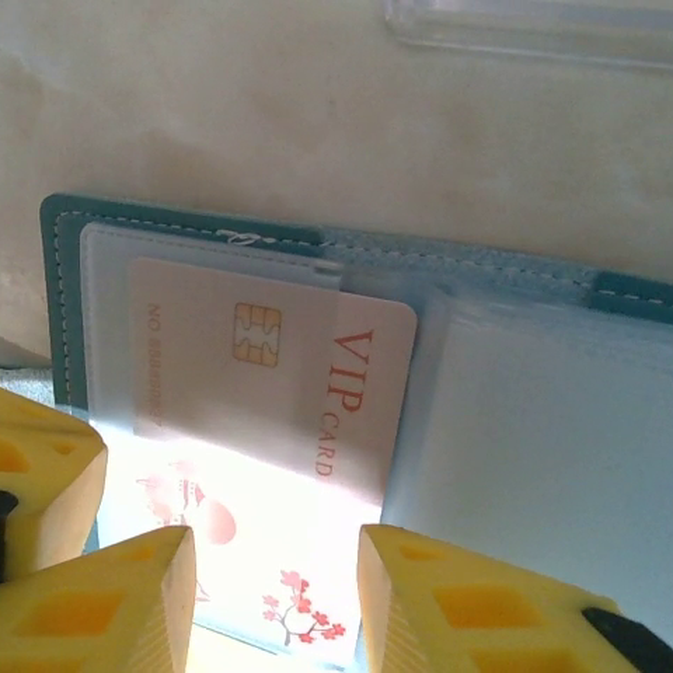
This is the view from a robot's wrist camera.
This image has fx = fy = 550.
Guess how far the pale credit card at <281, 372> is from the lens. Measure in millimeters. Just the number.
99
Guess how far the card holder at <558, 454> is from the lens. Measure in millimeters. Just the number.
92
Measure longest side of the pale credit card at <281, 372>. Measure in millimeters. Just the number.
52
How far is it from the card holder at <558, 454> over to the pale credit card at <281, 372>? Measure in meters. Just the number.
0.05
